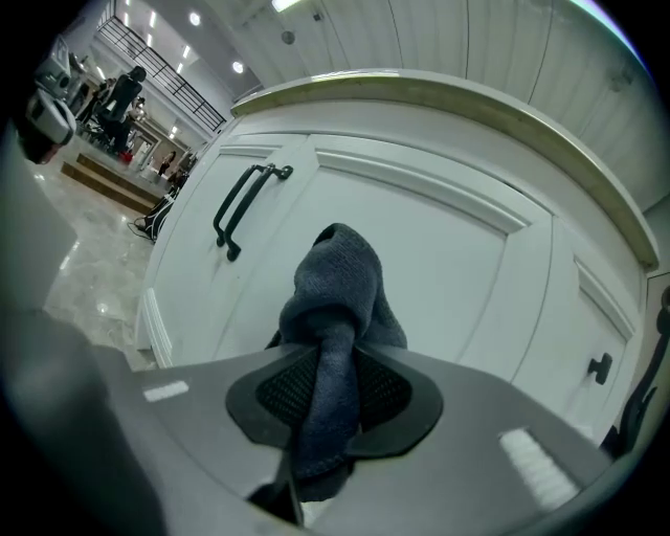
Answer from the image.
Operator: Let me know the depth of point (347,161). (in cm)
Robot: 14.0 cm
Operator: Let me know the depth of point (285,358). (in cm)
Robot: 7.1 cm
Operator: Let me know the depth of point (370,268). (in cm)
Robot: 10.5 cm
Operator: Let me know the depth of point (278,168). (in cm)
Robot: 16.8 cm
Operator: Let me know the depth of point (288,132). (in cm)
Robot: 18.5 cm
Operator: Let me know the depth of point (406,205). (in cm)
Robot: 11.6 cm
